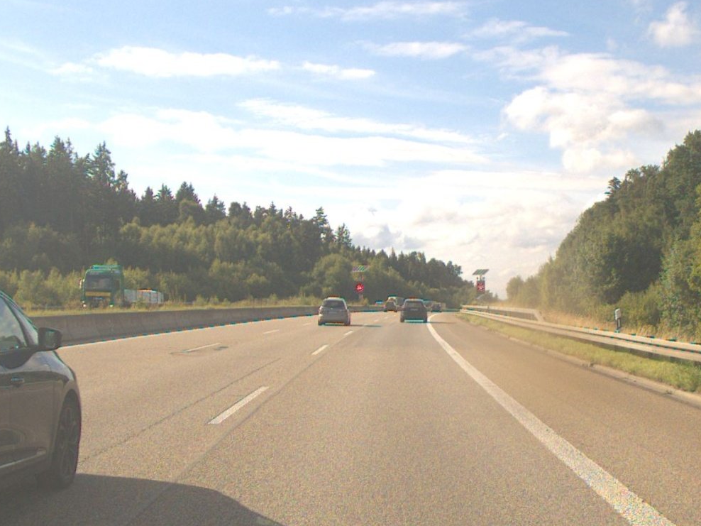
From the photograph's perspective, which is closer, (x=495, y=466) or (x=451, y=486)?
(x=451, y=486)

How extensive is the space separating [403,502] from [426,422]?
563cm

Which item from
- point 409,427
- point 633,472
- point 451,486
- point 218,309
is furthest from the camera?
point 218,309

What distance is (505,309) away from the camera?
65.4 meters

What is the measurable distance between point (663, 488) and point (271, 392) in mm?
9649

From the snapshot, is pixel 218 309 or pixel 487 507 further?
pixel 218 309

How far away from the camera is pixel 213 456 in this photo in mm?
10848

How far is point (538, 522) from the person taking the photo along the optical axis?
777 centimetres

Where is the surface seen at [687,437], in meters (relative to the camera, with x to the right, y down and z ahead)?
(3.82, 1.88, 12.76)

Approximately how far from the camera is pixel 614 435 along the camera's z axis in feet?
42.0

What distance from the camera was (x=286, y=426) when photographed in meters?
13.4

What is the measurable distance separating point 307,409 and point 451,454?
15.3ft

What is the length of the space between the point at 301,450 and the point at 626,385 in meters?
10.8

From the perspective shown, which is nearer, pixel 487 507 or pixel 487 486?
pixel 487 507

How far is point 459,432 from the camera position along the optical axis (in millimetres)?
13153

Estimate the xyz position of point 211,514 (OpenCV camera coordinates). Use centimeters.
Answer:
(-98, 168, 807)

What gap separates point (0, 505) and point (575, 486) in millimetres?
4470

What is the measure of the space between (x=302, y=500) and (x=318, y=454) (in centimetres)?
250

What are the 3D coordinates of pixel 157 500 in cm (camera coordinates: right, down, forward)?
(-142, 167, 851)

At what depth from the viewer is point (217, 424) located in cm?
1362

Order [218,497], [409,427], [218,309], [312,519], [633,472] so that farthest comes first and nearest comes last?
[218,309] → [409,427] → [633,472] → [218,497] → [312,519]

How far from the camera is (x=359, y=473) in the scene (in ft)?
32.6

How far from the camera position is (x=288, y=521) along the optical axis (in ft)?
25.5
